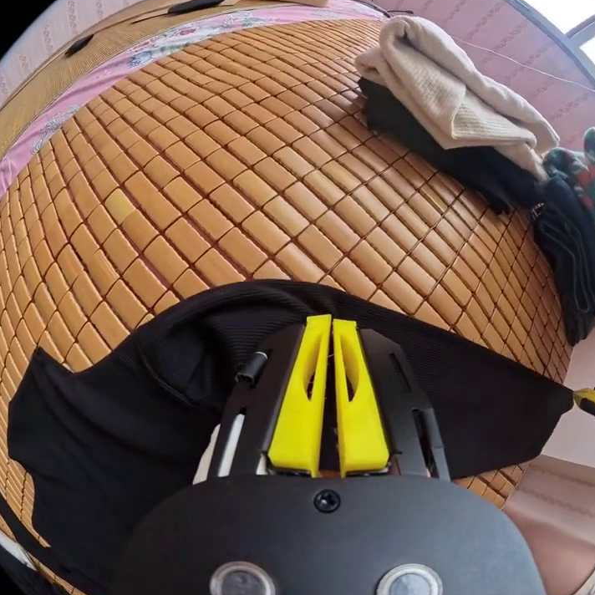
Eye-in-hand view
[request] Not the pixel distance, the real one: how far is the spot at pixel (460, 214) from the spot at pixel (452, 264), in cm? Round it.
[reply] Best guess: 8 centimeters.
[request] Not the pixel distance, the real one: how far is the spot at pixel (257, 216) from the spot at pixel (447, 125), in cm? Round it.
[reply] Best guess: 24 centimeters.
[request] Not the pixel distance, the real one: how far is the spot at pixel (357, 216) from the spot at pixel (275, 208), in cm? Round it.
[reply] Best guess: 8 centimeters.
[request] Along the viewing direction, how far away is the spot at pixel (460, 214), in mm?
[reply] That's 257 millimeters.
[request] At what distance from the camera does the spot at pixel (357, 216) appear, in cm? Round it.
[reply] 23 centimeters, roughly.
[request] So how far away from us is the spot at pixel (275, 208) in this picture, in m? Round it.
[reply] About 0.22 meters.
